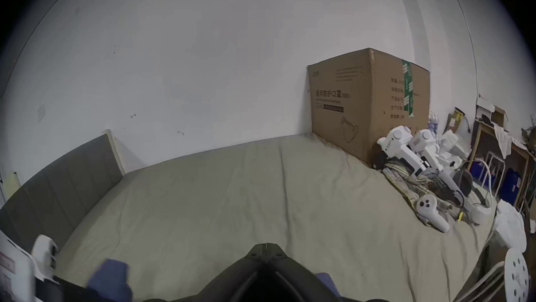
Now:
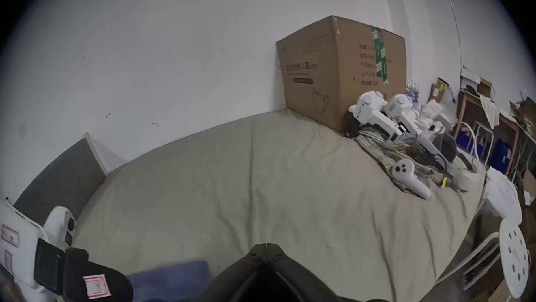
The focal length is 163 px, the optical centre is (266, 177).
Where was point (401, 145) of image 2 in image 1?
[424, 180]
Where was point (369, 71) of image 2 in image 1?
[398, 104]
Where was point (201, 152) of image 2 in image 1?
[230, 168]
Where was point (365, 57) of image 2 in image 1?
[395, 91]
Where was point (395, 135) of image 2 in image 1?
[420, 171]
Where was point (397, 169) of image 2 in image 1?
[421, 204]
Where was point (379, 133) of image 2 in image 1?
[405, 167]
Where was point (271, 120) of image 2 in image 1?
[299, 144]
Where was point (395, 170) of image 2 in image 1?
[419, 204]
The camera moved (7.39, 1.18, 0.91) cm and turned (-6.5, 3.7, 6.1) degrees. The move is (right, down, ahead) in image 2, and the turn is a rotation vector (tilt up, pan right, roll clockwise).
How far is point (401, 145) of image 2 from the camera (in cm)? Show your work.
In image 1: (424, 180)
Lens distortion: too large to triangulate
Depth by eye ~ 41.6 cm
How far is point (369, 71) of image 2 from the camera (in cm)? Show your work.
In image 1: (398, 104)
Lens distortion: too large to triangulate
Depth by eye ~ 52.2 cm
